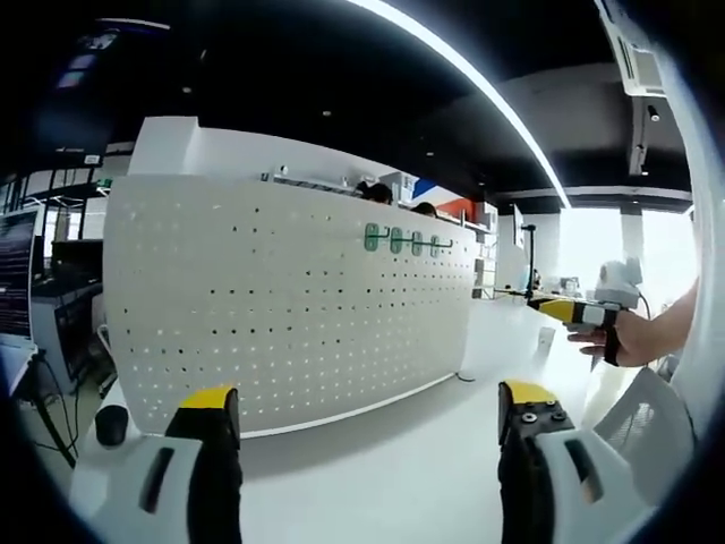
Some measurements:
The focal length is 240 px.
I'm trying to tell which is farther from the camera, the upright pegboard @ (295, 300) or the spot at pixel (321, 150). the spot at pixel (321, 150)
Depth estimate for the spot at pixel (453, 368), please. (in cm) 55.6cm
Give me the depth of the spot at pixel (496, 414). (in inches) 14.4in
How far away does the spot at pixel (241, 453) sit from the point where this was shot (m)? 0.237m
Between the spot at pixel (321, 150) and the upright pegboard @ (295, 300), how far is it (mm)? 3086mm
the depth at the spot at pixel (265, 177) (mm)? 2413mm
